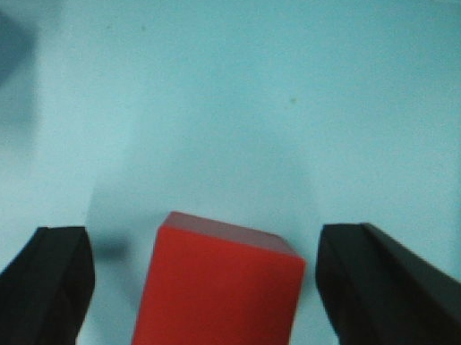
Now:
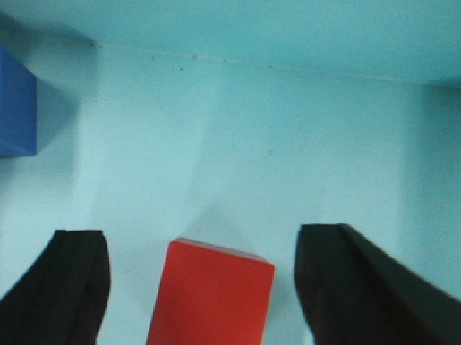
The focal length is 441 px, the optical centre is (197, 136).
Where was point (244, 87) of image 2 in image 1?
[260, 12]
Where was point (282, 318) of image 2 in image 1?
[304, 310]
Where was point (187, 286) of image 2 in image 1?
[185, 289]
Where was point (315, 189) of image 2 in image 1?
[350, 148]
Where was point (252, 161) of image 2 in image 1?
[269, 112]
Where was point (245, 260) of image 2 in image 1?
[265, 253]
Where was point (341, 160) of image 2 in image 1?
[385, 111]
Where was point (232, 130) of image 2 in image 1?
[243, 72]
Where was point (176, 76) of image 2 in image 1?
out of view
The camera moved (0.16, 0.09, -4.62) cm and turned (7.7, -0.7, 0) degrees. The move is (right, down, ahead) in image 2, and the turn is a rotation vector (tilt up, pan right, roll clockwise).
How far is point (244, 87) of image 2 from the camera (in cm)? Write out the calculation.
Same point in image 1: (260, 12)
Lens distortion: small
Without the rotation = (260, 12) rotated by (-7.7, 0.7, 0) degrees = (264, 74)
Parallax in x = 264 - 244 = 20 px
Pixels from centre = 264 - 197 = 67 px
Depth = (focal length * move right - pixels from centre * move ahead) / parallax = (441 * 0.16 - 67 * (-4.62)) / 20 = (70.56 - (-309.54)) / 20 = 380.1 / 20 = 19.0 cm
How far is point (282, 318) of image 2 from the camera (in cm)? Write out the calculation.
Same point in image 1: (304, 310)
Lens distortion: small
Without the rotation = (304, 310) rotated by (-7.7, 0.7, 0) degrees = (317, 383)
Parallax in y = 383 - 318 = 65 px
Pixels from centre = 383 - 136 = 247 px
Depth = (focal length * move down - pixels from centre * move ahead) / parallax = (441 * 0.09 - 247 * (-4.62)) / 65 = (39.69 - (-1141.14)) / 65 = 1180.83 / 65 = 18.2 cm
